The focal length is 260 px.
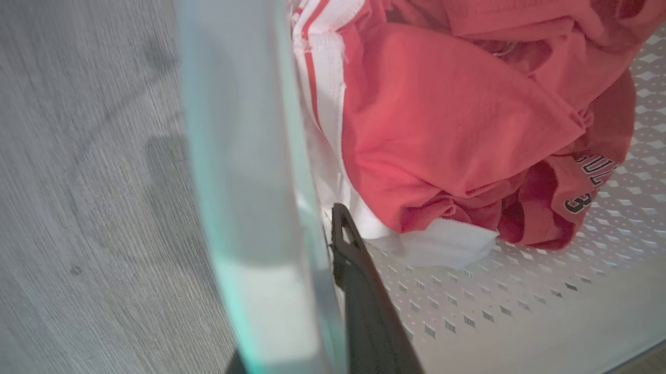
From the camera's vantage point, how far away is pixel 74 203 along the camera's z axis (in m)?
0.220

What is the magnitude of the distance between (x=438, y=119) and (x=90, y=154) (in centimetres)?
27.7

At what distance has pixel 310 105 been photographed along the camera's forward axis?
10.8 centimetres

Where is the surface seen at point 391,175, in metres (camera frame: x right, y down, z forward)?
(0.031, -0.002, 0.132)

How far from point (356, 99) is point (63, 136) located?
257 millimetres

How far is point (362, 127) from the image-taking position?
0.114 m

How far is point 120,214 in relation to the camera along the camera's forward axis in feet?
0.758

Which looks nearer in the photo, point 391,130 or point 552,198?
point 391,130

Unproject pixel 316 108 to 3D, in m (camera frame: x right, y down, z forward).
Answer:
(-0.006, -0.030, 0.108)

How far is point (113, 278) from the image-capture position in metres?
0.245

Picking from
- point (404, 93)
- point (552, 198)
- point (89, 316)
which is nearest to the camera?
point (404, 93)

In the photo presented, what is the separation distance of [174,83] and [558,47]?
0.264 m

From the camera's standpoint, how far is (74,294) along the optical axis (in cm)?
24.0

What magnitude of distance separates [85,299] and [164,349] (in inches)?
3.87

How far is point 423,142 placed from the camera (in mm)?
128

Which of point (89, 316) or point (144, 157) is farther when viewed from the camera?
point (89, 316)

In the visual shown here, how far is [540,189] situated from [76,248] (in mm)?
389

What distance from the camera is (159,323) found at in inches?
10.48

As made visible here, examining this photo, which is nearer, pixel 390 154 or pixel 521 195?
pixel 390 154

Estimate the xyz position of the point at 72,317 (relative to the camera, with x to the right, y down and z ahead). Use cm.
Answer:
(-26.7, 14.2, 24.6)

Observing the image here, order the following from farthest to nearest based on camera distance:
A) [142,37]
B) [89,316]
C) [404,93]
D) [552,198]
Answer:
[89,316]
[142,37]
[552,198]
[404,93]

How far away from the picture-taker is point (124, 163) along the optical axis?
22.1 cm

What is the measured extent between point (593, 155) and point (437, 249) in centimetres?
13.0
